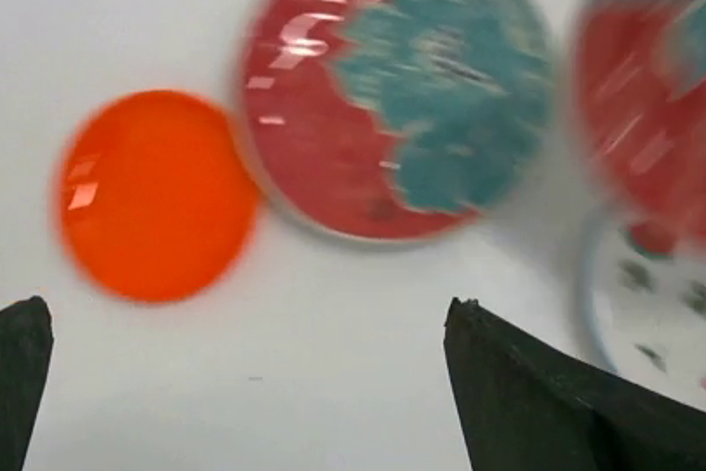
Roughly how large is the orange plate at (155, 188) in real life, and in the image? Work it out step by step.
Real span ≈ 15.1 cm
Opposite edges: (113, 103), (192, 294)
Apparent span = √((192 - 113)² + (294 - 103)²) = 207 px
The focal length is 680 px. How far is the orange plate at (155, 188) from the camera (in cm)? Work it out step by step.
Depth = focal length · real span / apparent span = 680 · 15.1 / 207 = 49.6 cm
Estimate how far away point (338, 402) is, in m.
0.463
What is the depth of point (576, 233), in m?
0.450
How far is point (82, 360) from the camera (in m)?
0.496
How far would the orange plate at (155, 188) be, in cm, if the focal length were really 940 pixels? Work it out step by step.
Depth = focal length · real span / apparent span = 940 · 15.1 / 207 = 68.6 cm
